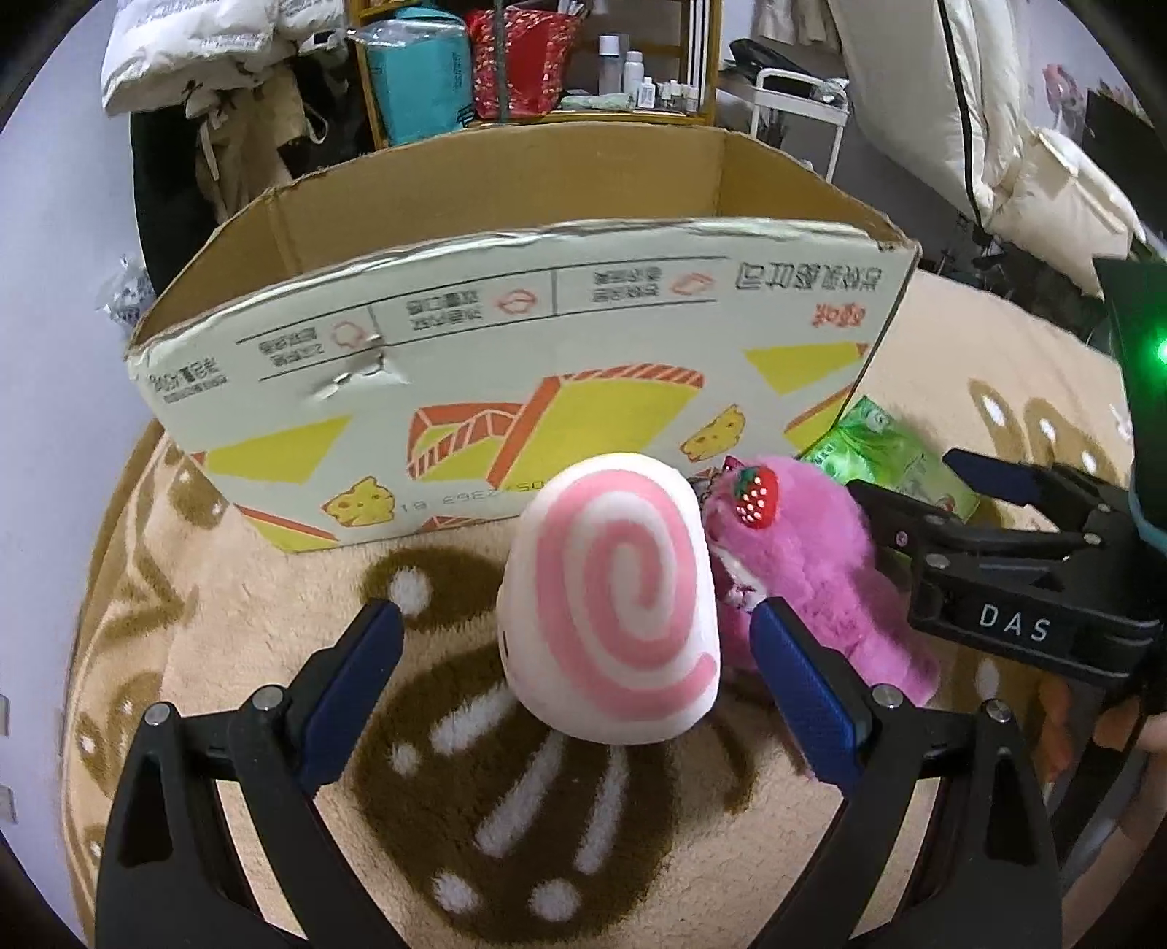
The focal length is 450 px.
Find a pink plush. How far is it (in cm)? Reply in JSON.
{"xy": [812, 558], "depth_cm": 11.3}
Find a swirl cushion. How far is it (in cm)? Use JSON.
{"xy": [610, 650], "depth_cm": 9.8}
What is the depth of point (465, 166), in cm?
17.4
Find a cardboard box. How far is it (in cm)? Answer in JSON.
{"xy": [683, 298], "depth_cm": 10.2}
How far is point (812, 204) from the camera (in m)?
0.143
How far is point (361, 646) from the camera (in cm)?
8.5
